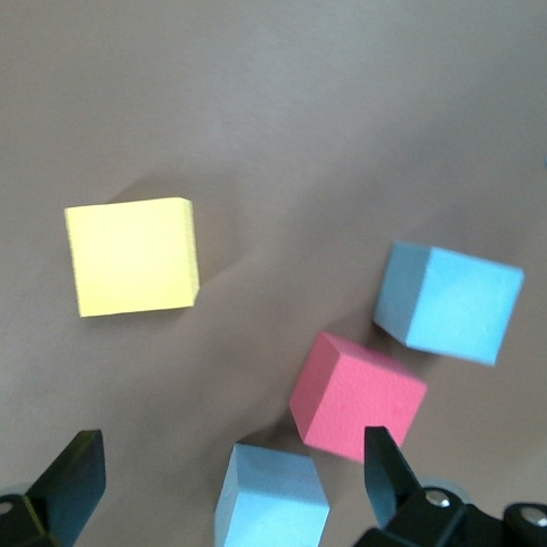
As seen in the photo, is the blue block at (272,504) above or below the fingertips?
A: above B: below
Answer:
B: below
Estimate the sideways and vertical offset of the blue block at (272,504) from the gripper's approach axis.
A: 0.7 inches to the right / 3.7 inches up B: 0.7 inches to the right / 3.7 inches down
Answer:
B: 0.7 inches to the right / 3.7 inches down
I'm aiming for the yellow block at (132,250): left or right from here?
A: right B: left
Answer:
B: left
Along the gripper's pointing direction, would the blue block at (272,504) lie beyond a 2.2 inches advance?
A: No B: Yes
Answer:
B: Yes
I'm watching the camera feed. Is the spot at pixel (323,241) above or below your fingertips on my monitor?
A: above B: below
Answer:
A: above
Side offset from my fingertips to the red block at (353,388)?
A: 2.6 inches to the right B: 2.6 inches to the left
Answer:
A: 2.6 inches to the right
